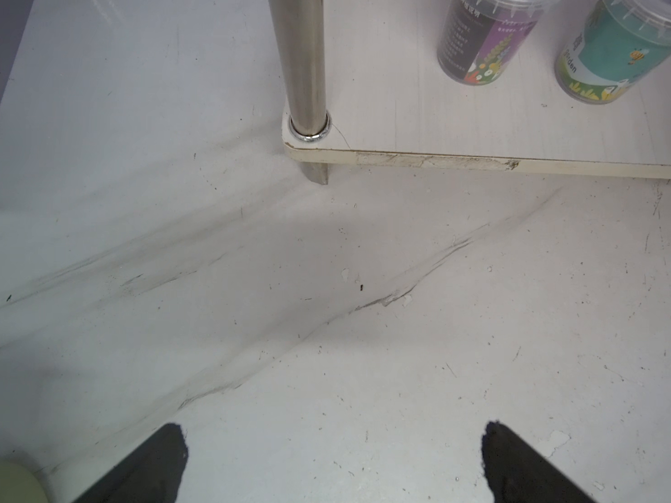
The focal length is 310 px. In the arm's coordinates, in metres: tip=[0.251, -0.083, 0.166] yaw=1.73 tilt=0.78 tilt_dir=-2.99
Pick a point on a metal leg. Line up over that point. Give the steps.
Metal leg: pixel (303, 31)
Where the gripper would land: (335, 401)
Error right in the image: about -0.015 m
Error up in the image: about 0.164 m
Image right, in the arm's axes = (cos(yaw), sin(yaw)) = (cos(1.73), sin(1.73)) = (-0.159, 0.987)
Image up, in the arm's axes = (-sin(yaw), cos(yaw)) = (-0.987, -0.159)
Move = error right * image right + error up * image up = -0.015 * (-0.159, 0.987) + 0.164 * (-0.987, -0.159) = (-0.159, -0.041) m
Target = tip + move = (0.251, -0.083) + (-0.159, -0.041) = (0.092, -0.124) m
Length of the move = sqrt((-0.159)^2 + (-0.041)^2) = 0.164 m
Already lined up (within 0.02 m)? 0.164 >= 0.02, so no
